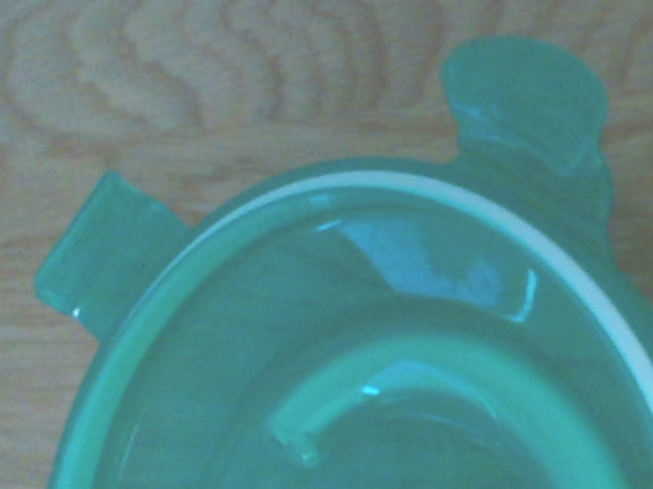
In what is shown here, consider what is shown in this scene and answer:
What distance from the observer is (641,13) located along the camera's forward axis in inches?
8.52

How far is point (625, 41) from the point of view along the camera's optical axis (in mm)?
218

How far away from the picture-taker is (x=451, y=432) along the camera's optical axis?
21.4cm

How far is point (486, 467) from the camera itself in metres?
0.209

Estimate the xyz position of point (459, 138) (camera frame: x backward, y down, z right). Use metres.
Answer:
(-0.232, -0.020, 0.025)

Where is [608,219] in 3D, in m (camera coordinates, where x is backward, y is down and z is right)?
(-0.214, -0.004, 0.049)

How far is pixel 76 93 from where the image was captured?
0.334 m

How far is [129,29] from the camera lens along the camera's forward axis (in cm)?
32.1

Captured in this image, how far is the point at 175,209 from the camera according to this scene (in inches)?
11.82

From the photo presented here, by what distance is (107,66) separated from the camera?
12.84 inches

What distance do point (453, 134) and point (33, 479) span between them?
15.4 centimetres

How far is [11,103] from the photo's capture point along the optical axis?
35.5 centimetres

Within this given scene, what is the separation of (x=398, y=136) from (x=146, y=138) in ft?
0.270

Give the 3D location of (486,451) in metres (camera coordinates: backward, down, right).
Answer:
(-0.209, 0.035, 0.027)

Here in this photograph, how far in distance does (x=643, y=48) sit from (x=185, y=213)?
124 mm
